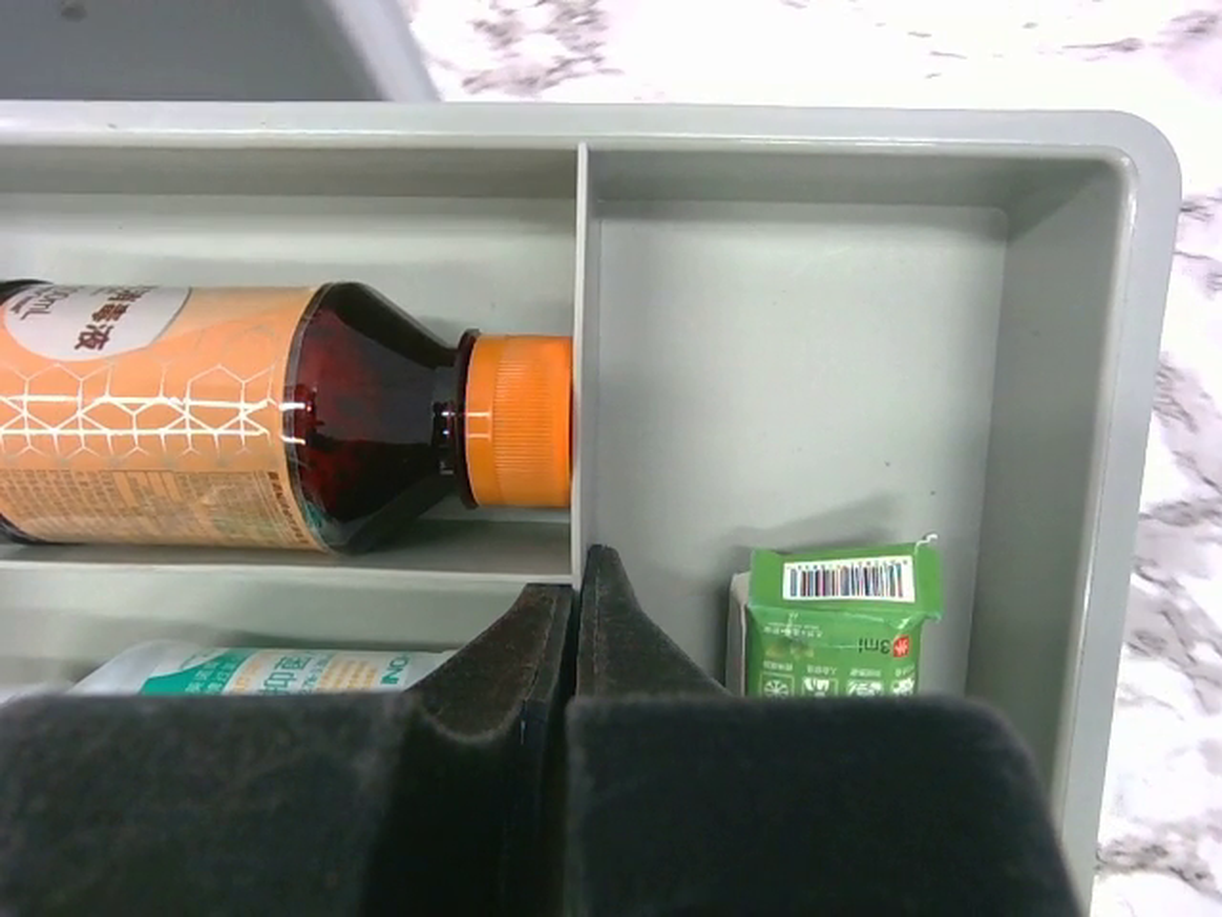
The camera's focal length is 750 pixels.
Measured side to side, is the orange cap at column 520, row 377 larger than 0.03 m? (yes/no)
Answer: No
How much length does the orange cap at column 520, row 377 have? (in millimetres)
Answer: Probably 26 mm.
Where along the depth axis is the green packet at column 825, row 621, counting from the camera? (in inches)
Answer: I'd say 5.3 in.
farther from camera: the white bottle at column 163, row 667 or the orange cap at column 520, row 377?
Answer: The white bottle sits farther back.
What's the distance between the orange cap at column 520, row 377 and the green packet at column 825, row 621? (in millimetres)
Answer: The distance is about 70 mm.
